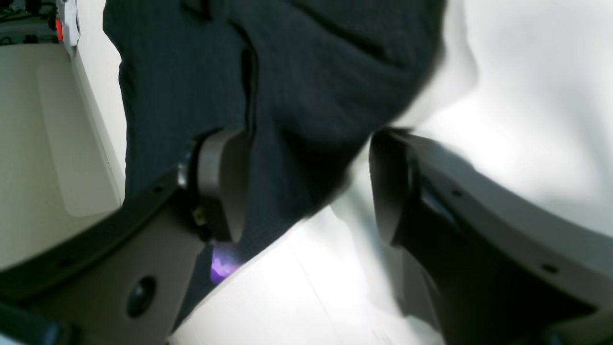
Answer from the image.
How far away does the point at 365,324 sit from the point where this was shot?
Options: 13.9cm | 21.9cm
13.9cm

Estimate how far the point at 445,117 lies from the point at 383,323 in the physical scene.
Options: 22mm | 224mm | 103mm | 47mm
103mm

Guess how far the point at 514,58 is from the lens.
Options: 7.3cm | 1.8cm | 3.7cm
7.3cm

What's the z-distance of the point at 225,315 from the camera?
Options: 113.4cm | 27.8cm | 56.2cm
27.8cm

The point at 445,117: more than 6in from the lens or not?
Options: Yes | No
No

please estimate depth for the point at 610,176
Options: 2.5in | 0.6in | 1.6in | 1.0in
2.5in

